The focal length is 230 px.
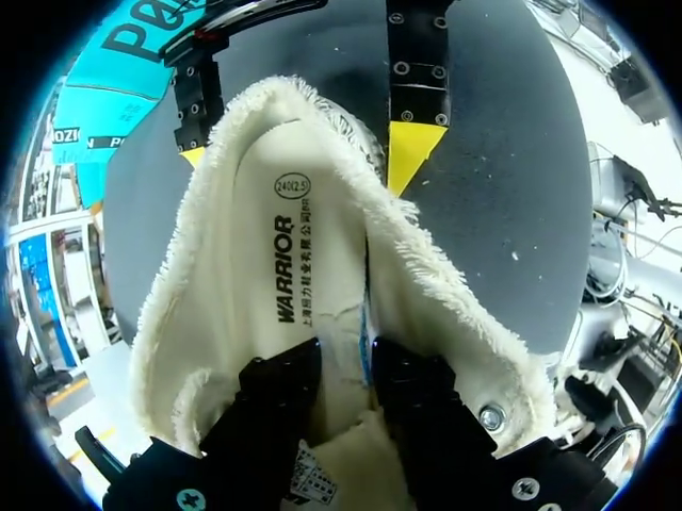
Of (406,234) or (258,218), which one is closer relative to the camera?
(406,234)

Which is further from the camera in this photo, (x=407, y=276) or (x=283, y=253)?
(x=283, y=253)

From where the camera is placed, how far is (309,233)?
0.097 m

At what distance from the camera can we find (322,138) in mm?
84

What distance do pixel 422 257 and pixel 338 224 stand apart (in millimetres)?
40

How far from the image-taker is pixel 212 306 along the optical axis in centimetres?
8.0

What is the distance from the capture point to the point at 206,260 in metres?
0.076

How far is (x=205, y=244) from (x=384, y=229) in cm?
6.8

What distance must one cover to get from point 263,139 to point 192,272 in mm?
67

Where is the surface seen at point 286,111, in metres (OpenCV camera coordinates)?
(-0.026, -0.065, 0.079)

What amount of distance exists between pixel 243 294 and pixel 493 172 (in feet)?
0.437

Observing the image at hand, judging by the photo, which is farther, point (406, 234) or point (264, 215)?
point (264, 215)

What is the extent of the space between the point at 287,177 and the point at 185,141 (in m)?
0.058

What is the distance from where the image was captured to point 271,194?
0.094 m

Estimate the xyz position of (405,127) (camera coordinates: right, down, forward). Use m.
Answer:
(0.019, -0.045, 0.063)

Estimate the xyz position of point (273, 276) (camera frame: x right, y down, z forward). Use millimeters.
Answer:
(-33, 6, 99)

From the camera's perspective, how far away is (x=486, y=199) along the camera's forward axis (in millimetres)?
91

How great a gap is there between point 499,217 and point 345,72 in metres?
0.114

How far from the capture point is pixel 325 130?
0.082 m

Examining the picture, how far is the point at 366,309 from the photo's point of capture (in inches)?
3.92

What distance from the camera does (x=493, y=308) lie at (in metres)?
0.098
